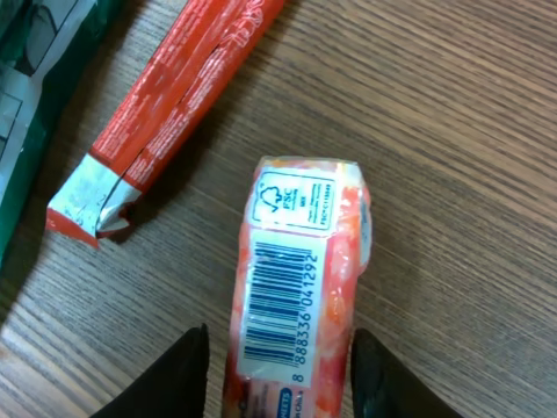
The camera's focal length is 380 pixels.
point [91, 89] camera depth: 147 mm
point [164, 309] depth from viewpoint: 141 mm
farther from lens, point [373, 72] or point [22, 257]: Point [22, 257]
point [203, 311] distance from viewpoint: 139 mm
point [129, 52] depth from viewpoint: 145 mm
